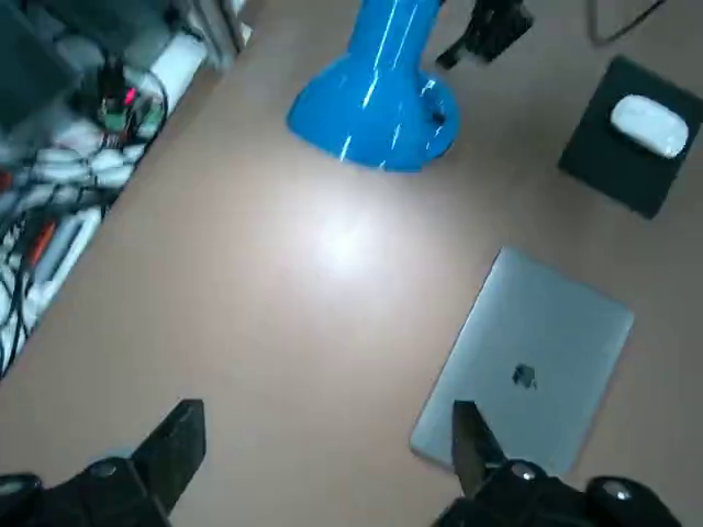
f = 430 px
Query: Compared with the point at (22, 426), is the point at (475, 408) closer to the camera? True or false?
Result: true
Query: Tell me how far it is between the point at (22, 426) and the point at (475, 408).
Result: roughly 65.6 cm
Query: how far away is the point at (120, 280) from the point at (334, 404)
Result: roughly 33.8 cm
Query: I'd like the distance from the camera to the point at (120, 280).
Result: roughly 58.0 cm
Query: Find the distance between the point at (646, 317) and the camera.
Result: roughly 59.8 cm
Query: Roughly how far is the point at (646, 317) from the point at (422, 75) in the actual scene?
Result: roughly 47.2 cm
